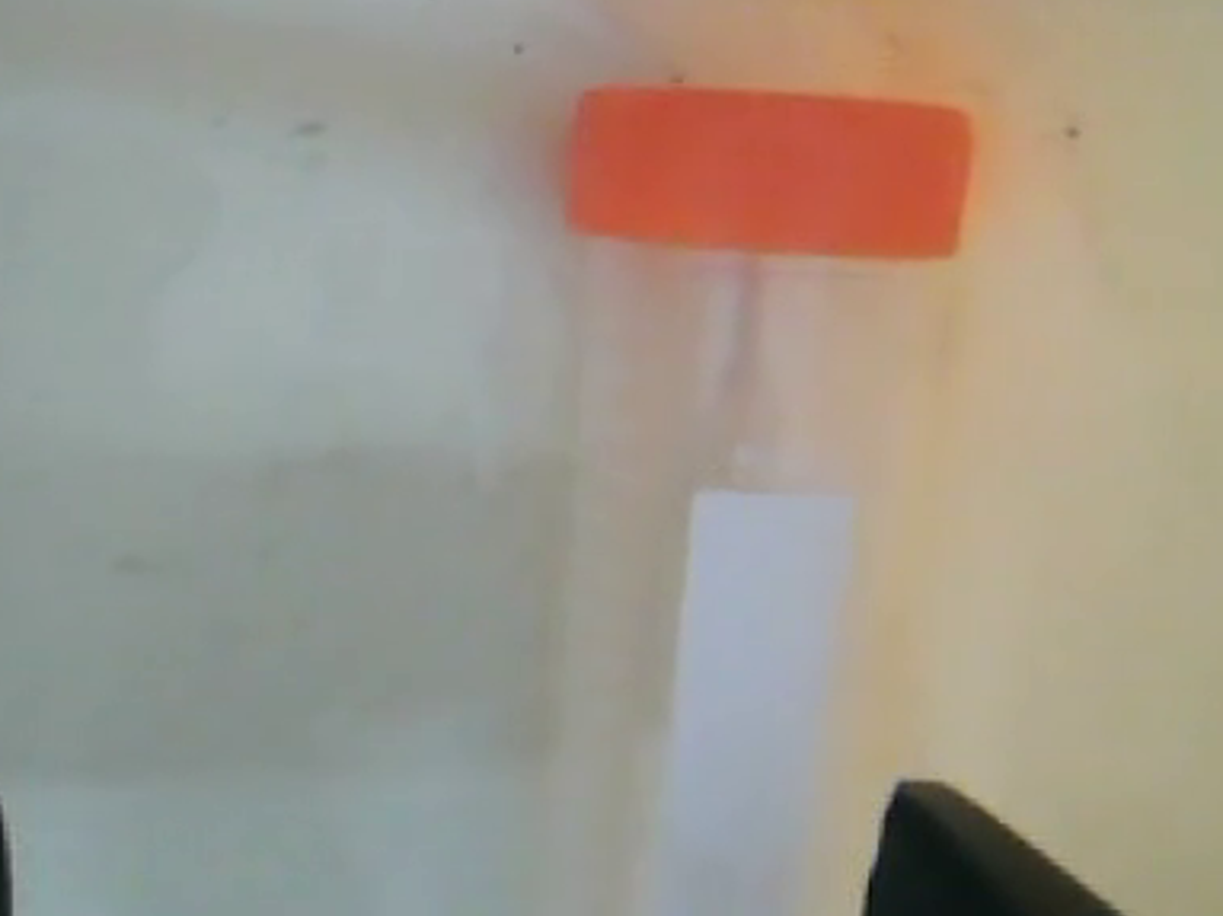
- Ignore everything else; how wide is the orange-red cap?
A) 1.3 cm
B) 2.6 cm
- A)
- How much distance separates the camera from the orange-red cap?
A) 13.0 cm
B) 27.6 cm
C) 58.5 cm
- A)
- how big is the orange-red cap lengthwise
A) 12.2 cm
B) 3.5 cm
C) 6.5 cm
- B)
